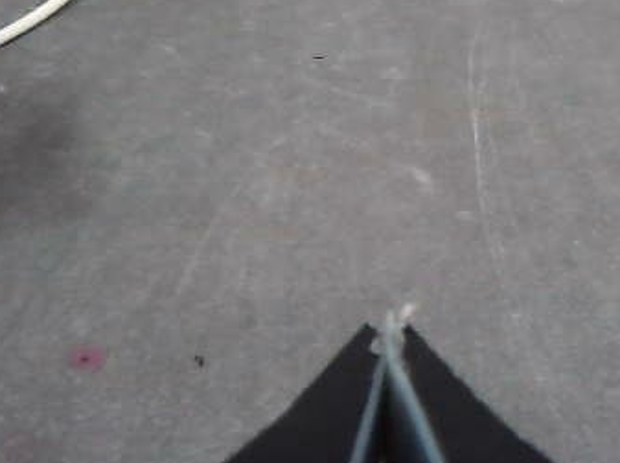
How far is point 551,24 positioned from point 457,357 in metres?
0.338

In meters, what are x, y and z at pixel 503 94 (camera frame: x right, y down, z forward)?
(0.110, -0.078, 0.461)

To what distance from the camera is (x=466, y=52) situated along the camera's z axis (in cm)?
50.5

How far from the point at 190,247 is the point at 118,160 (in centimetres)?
7.3

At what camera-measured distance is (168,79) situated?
454mm

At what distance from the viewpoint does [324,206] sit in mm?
366

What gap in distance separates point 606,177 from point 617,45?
6.92 inches

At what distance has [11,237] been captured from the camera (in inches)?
13.32

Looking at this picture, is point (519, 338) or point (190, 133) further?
point (190, 133)

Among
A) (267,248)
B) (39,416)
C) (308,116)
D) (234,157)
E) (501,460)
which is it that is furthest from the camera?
(308,116)

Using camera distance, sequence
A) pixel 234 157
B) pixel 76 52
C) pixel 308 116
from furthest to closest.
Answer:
1. pixel 76 52
2. pixel 308 116
3. pixel 234 157

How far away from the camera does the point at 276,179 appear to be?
38.0cm

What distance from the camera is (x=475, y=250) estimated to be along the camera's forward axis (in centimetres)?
34.4

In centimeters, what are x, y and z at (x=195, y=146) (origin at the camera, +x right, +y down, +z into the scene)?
(-5.4, -4.1, 40.1)

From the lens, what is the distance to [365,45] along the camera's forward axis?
505 millimetres

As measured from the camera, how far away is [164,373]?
0.934 feet

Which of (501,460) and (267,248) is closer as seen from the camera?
(501,460)

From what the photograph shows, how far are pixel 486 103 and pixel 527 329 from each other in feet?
0.596

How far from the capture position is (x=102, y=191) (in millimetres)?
366

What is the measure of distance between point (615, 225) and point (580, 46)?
20.1 cm

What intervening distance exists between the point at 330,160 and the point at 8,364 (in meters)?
0.171

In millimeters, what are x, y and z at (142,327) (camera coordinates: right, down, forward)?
(-58, 33, 301)
